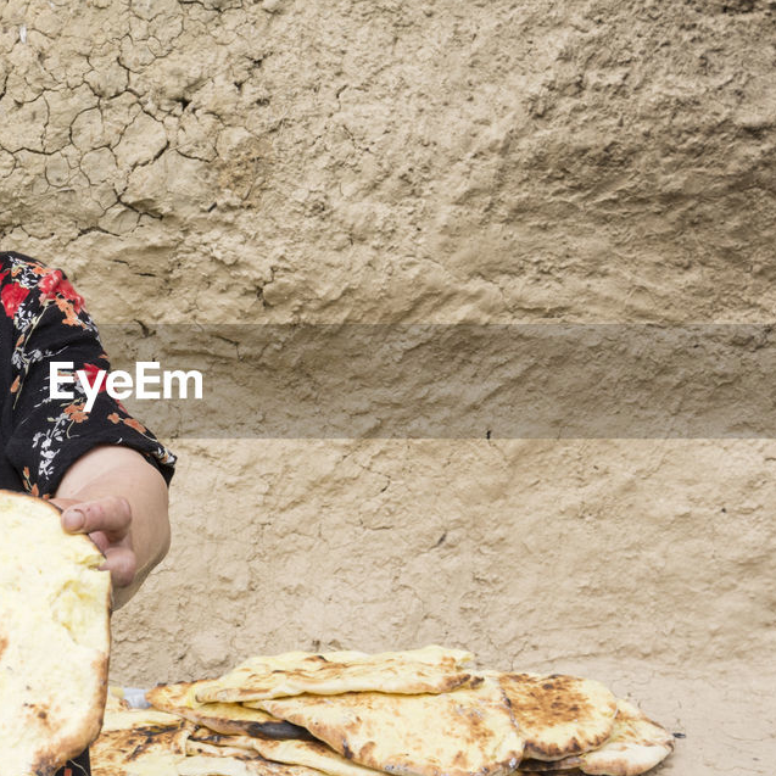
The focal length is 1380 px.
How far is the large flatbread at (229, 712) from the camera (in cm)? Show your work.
Opposite edges: (162, 685), (305, 739)
Actual size ≈ 28.3 cm
Apparent size = √((305 − 162)² + (739 − 685)²) = 153 px
Depth = focal length × actual size ÷ apparent size = 1380 × 28.3 ÷ 153 = 255.3 cm
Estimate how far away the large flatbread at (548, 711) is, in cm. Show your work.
Opposite edges: (511, 714), (616, 714)
Actual size ≈ 20.0 cm
Apparent size = 616 − 511 = 105 px
Depth = focal length × actual size ÷ apparent size = 1380 × 20.0 ÷ 105 = 262.9 cm
